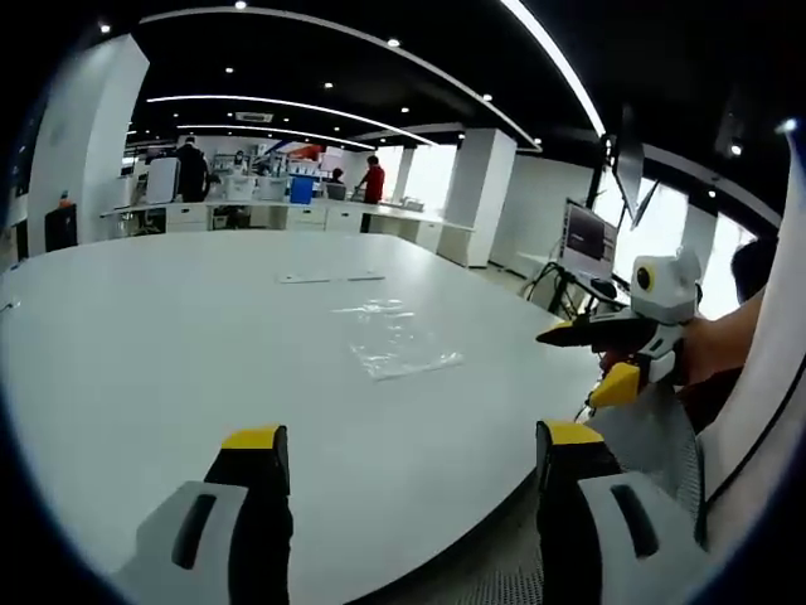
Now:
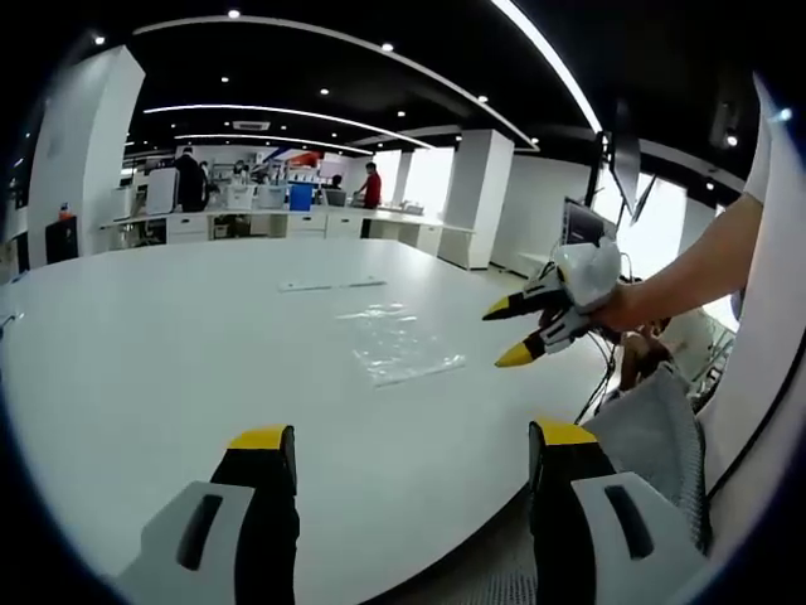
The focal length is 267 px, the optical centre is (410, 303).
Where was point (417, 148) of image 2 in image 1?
[419, 144]
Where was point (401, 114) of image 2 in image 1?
[404, 110]
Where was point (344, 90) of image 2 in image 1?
[348, 84]
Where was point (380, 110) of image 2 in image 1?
[384, 105]
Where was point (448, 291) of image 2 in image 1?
[447, 288]
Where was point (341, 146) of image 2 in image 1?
[344, 140]
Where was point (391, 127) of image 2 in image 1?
[394, 123]
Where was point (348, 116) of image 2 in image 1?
[351, 110]
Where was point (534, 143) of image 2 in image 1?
[537, 143]
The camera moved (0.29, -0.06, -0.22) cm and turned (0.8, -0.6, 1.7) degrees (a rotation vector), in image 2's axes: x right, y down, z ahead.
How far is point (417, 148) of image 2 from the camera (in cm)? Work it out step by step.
Match in image 1: (419, 144)
Lens distortion: too large to triangulate
Depth: about 556.5 cm
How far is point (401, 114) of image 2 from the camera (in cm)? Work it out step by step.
Match in image 1: (404, 110)
Lens distortion: too large to triangulate
Depth: about 421.7 cm
